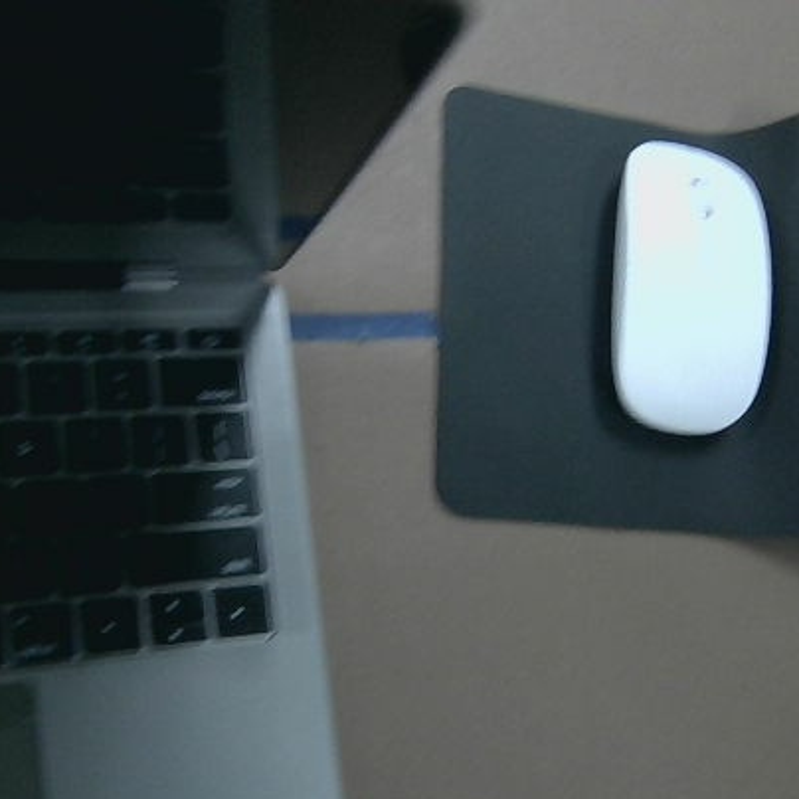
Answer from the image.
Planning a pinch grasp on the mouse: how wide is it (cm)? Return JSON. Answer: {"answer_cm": 6.0}
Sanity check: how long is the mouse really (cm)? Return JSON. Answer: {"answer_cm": 11.1}
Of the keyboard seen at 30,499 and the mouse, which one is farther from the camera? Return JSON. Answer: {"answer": "mouse"}
